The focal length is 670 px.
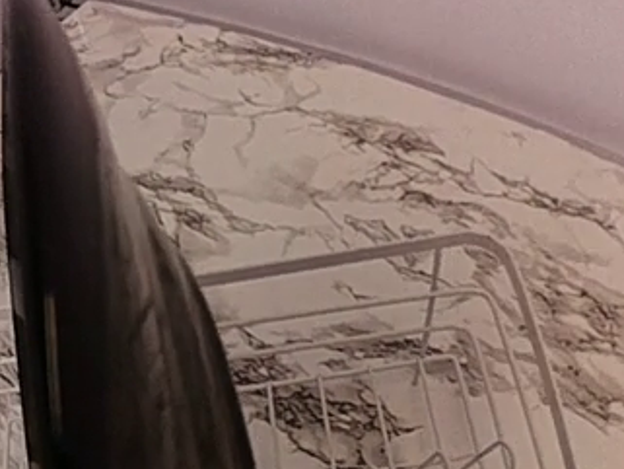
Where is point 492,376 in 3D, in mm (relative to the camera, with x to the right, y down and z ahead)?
(113, 85, 400)

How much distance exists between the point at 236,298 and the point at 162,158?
0.151 meters

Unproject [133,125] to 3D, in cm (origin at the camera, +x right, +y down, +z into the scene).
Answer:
(-15.0, -9.5, 55.4)

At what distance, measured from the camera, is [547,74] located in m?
0.511

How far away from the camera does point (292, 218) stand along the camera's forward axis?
0.481 meters

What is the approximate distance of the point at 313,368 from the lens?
0.407 m

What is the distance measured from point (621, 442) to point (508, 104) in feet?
0.973

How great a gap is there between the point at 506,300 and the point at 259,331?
16.5 centimetres

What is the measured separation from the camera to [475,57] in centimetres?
53.8

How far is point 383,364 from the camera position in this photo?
0.406 m

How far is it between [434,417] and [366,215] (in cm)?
15.8

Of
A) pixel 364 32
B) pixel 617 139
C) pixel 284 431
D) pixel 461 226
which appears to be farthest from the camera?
pixel 364 32

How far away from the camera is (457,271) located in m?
0.449

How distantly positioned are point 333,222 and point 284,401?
0.140 meters

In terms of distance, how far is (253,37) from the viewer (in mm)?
619

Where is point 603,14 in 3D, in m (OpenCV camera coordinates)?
(0.214, -0.162, 0.444)

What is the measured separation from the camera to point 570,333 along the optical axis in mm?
416

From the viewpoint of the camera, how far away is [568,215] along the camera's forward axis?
476 mm

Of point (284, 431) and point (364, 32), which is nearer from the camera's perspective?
point (284, 431)

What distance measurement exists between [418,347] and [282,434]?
10.2 cm

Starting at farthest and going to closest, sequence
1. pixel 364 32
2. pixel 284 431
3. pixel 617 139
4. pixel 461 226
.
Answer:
1. pixel 364 32
2. pixel 617 139
3. pixel 461 226
4. pixel 284 431

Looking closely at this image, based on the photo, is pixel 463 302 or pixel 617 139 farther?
pixel 617 139

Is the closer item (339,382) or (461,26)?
(339,382)
